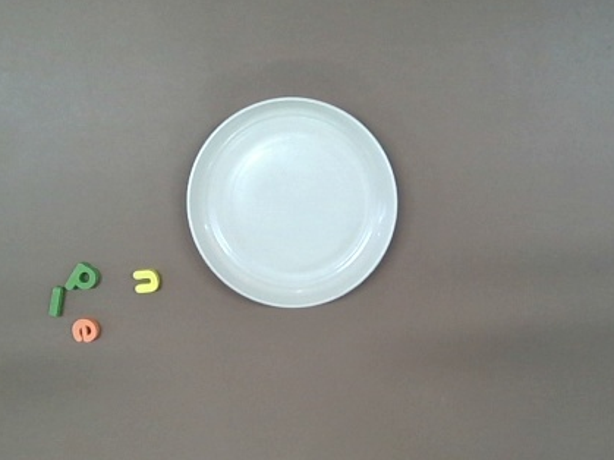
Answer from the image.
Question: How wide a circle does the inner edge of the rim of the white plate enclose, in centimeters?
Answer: 19

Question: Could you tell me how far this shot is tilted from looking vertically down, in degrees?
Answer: 7

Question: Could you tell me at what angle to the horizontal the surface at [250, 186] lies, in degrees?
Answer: 1

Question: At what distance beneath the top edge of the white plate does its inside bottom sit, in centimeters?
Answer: 2

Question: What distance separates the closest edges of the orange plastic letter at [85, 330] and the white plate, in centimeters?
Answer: 14

